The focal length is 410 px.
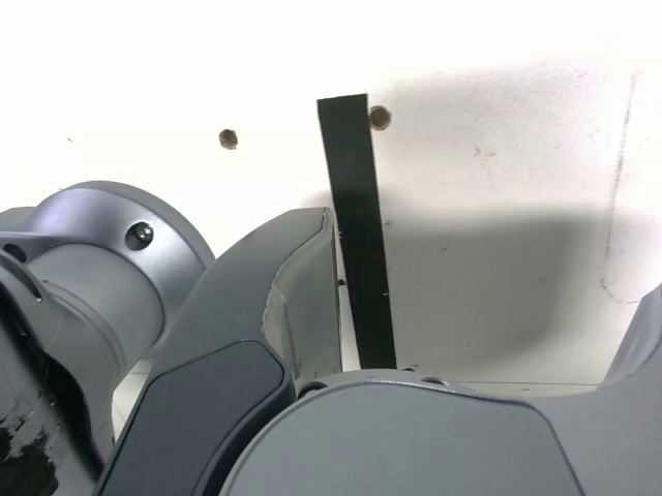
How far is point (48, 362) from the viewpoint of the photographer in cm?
13.5

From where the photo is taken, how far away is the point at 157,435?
0.202 ft

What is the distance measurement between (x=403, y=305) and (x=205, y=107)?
0.416ft

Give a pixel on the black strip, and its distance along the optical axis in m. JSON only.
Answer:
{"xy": [357, 228], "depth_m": 0.182}

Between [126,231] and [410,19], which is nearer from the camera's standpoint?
[410,19]

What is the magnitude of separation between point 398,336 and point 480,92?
4.72 inches

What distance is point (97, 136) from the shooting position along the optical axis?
18.1 centimetres

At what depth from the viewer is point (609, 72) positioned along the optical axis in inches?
5.41

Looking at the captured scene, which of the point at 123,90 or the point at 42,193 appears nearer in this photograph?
the point at 123,90

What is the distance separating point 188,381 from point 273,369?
0.048ft

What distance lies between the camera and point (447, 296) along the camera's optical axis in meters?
0.190

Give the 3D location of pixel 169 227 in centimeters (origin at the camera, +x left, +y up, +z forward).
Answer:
(7.3, 1.0, 18.6)

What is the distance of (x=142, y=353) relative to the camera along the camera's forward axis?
0.614 ft

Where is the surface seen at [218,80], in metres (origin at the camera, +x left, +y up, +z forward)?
(0.044, 0.067, 0.160)

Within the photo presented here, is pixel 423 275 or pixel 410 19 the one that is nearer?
pixel 410 19

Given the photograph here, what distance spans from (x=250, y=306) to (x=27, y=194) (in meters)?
0.187

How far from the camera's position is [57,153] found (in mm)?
189

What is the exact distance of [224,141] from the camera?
17.2 centimetres
